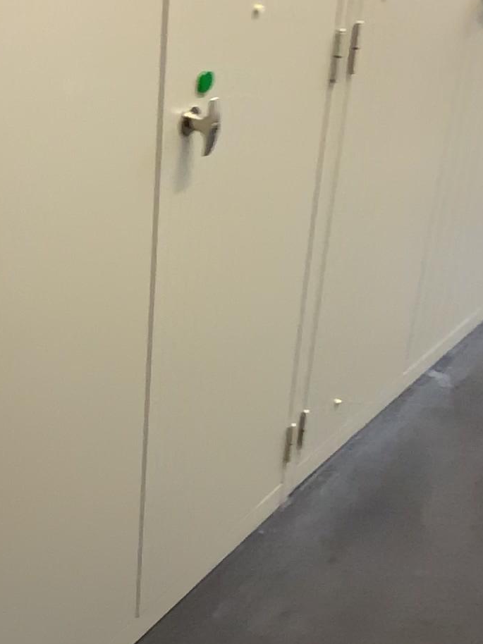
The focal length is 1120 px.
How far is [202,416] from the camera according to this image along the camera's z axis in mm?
1942

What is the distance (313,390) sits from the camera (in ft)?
7.56

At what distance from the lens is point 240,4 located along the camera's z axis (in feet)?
5.11

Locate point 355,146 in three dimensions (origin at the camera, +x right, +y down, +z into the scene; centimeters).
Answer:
(21, -32, 208)

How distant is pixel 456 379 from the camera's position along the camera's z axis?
9.19ft

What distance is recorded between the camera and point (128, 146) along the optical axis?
1.47 meters

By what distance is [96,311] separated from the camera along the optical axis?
155 cm

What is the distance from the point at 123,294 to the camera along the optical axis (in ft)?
5.22

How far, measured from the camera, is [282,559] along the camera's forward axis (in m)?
2.20

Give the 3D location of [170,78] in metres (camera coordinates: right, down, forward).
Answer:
(-0.09, -0.33, 1.49)

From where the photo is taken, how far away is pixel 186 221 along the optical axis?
167 centimetres
